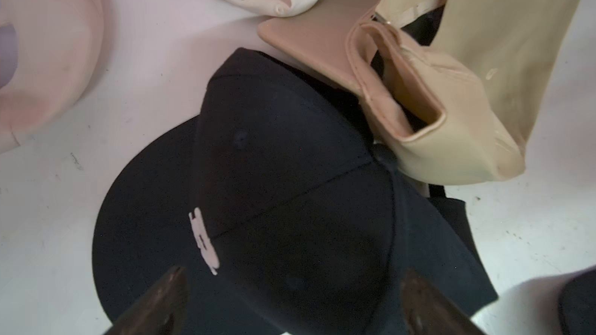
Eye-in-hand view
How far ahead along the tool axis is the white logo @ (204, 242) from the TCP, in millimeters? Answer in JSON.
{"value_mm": 24}

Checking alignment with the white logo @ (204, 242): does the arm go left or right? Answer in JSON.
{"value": "left"}

